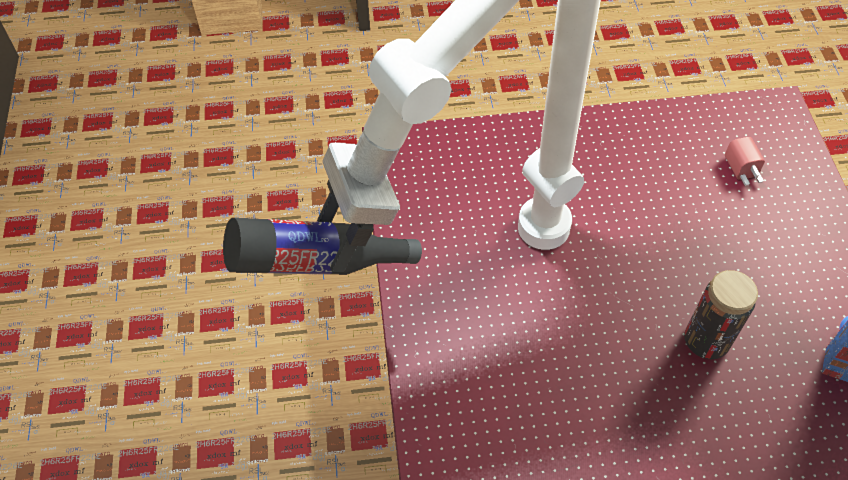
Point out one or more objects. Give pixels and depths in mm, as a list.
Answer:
- bottle (305, 247): 987 mm

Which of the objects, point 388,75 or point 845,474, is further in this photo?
point 845,474

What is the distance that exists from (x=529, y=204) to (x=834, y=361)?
0.45m

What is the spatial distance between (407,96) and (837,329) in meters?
0.73

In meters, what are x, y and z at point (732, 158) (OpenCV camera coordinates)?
(0.467, -0.123, 1.361)

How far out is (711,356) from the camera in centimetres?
118.6

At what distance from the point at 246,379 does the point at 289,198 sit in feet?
1.58

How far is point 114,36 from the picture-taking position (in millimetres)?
2491

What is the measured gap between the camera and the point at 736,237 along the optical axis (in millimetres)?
1309

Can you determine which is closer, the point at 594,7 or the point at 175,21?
the point at 594,7

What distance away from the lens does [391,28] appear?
8.207 ft

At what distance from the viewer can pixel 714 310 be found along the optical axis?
1.11 metres

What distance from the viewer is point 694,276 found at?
127.2 centimetres

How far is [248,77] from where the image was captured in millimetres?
2400

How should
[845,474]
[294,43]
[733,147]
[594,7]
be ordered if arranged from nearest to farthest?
[594,7] < [845,474] < [733,147] < [294,43]

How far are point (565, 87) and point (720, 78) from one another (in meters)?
1.51

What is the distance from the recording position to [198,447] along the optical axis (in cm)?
182.4

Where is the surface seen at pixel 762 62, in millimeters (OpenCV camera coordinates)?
(911, -478, 2419)
